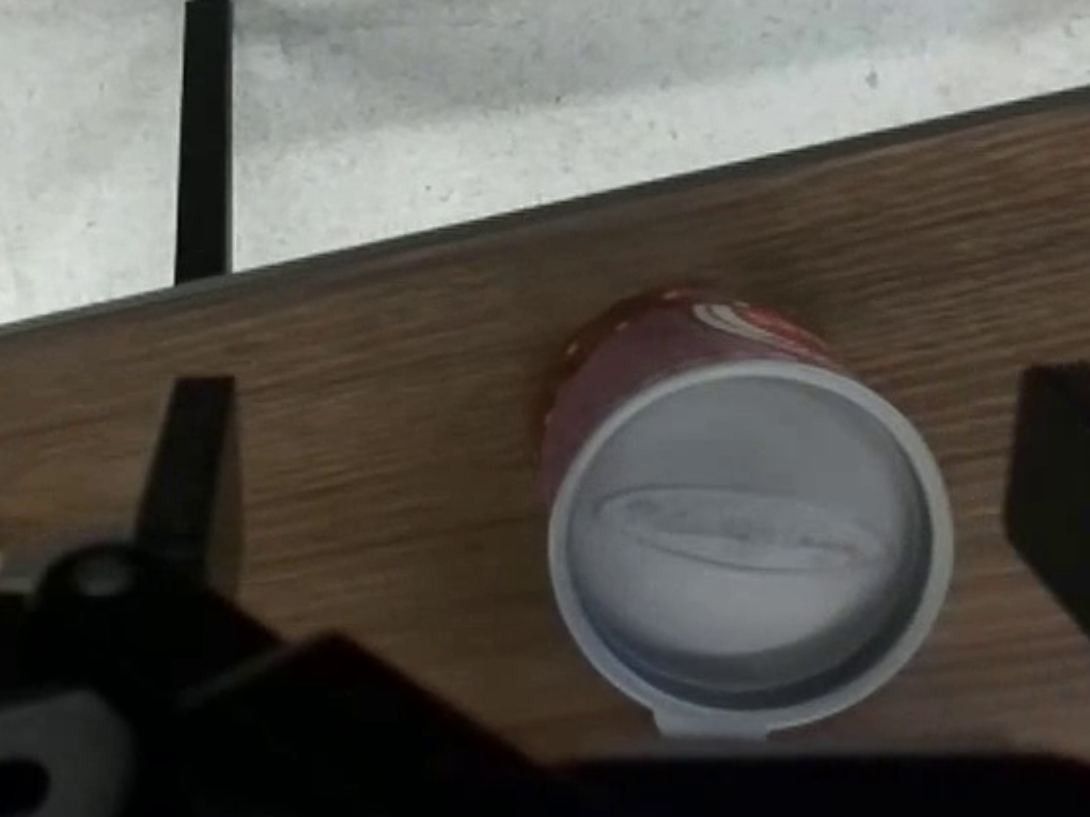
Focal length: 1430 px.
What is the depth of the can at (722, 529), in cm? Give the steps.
Physical span ≈ 6.5 cm
Endpoints: (597, 671), (855, 379)
Span in pixels = sqrt((855 - 597)^2 + (671 - 379)^2) = 390 px
Depth = focal length * physical span / span in pixels = 1430 * 6.5 / 390 = 23.8 cm
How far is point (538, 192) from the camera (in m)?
1.081
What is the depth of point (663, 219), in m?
0.295
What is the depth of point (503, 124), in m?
1.077
